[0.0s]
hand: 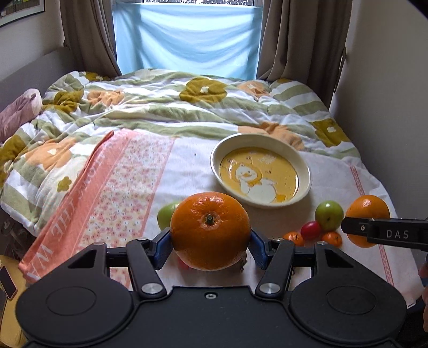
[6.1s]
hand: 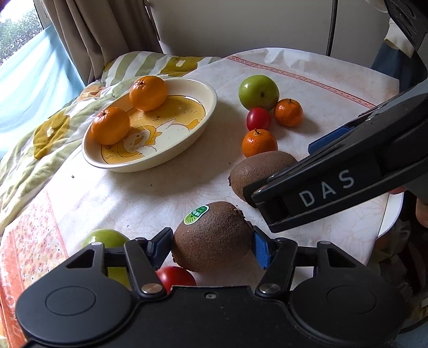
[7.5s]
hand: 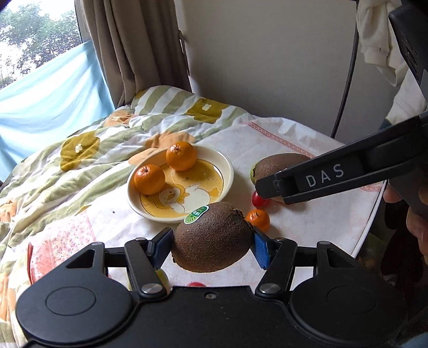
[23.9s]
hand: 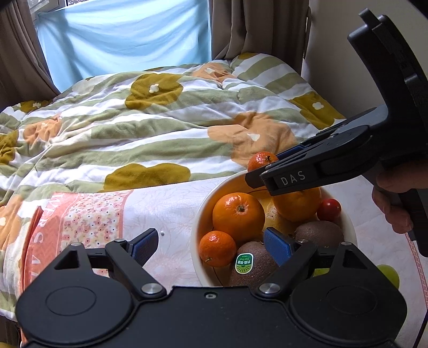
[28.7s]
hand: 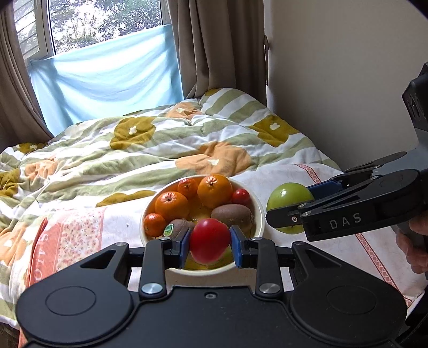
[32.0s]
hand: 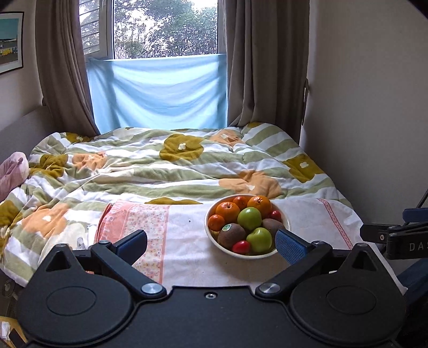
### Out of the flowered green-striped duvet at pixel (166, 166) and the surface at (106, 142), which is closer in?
the flowered green-striped duvet at pixel (166, 166)

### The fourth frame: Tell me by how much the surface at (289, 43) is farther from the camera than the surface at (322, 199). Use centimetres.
73.3 centimeters

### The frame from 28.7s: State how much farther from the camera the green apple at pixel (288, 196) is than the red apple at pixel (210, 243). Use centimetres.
3.7 centimeters

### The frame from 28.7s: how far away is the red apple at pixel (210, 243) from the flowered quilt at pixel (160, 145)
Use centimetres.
76.5 centimeters

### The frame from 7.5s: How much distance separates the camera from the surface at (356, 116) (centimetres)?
66.1 centimeters

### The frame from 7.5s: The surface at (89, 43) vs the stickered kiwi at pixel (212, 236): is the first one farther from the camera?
yes

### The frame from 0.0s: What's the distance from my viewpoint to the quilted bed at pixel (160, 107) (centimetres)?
87.0 centimeters

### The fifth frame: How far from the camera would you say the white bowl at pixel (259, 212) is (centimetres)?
31.2 centimeters

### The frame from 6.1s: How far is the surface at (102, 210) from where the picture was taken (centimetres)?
20.6 centimeters

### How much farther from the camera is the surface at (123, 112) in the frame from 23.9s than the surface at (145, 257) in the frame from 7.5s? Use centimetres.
62.5 centimeters

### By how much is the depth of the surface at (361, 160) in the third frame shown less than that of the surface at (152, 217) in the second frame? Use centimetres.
12.4 centimeters

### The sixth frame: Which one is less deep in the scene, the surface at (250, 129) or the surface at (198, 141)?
the surface at (198, 141)

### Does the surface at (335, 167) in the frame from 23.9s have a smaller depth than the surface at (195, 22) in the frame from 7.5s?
yes

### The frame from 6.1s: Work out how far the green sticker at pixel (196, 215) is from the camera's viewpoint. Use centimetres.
13.5 centimeters

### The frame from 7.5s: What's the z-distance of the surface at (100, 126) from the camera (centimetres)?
104.3 centimeters

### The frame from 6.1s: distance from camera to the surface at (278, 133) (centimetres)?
23.0 centimeters

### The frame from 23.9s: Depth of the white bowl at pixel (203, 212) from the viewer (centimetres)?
22.2 centimeters

